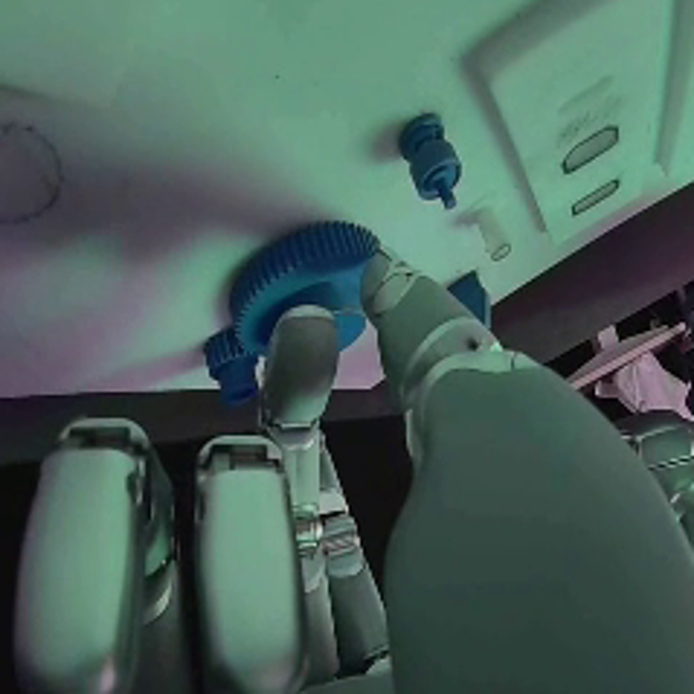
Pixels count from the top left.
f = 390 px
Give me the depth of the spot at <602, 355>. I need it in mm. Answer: It's roughly 1340 millimeters from the lens.
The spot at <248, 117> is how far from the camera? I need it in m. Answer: Maybe 0.087 meters.
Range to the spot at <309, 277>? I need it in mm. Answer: Maybe 129 millimeters.
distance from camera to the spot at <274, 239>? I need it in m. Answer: Maybe 0.127 meters.
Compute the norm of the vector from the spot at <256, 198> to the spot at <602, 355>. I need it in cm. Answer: It's about 160.1 centimeters.
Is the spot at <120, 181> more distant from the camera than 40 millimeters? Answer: Yep
